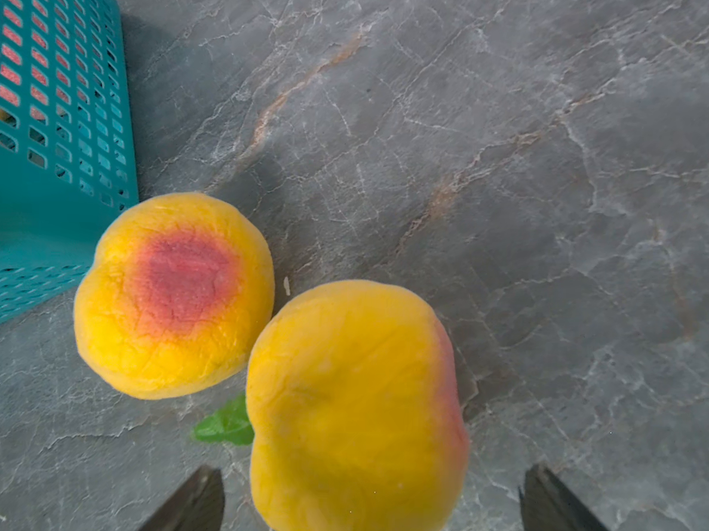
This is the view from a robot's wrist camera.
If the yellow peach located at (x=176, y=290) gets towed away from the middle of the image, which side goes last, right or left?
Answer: Right.
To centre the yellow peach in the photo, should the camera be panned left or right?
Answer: Left.
